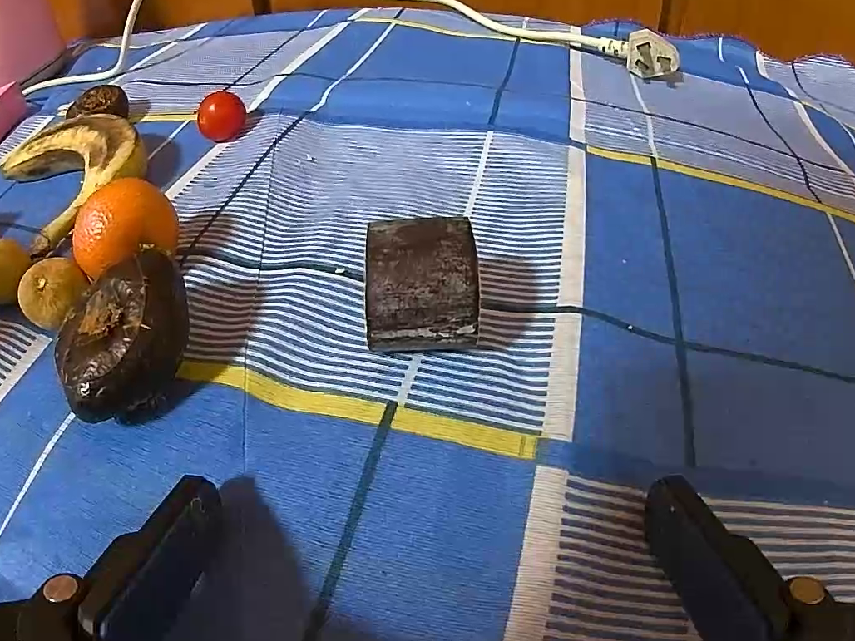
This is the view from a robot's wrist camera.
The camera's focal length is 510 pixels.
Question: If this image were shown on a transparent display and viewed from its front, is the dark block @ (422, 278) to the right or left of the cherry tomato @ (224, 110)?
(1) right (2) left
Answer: (1) right

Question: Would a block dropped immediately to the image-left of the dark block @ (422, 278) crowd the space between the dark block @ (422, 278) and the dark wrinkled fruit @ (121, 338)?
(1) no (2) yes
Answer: (2) yes

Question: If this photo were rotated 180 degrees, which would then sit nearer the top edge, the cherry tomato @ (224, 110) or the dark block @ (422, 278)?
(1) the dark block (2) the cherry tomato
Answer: (1) the dark block

